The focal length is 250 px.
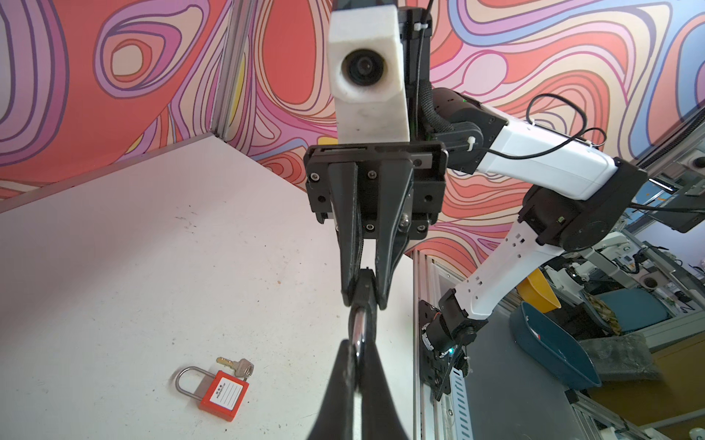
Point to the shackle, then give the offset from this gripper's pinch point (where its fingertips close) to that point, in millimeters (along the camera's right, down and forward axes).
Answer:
(359, 331), offset (3, -8, 5)

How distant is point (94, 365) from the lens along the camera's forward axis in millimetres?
294

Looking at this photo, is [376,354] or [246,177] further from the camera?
[246,177]

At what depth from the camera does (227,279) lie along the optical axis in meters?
0.447

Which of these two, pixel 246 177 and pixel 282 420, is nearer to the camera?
pixel 282 420

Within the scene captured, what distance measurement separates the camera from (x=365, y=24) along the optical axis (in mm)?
106

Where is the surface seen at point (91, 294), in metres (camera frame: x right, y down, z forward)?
(-0.362, 0.101, 0.339)

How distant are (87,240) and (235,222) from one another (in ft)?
0.735

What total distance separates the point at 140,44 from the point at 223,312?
19.22 inches

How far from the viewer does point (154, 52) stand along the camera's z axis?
48.8 centimetres

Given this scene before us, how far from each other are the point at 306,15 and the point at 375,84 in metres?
0.631

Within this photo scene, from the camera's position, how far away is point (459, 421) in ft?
1.555

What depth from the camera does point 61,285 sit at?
33.0cm

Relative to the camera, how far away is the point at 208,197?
1.823 feet

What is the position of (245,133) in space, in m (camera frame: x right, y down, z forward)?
(-0.343, -0.244, 0.777)

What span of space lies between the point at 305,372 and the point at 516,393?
1.759 feet

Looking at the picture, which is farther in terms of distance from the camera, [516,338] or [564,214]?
[516,338]

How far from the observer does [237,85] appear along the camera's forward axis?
0.711 m
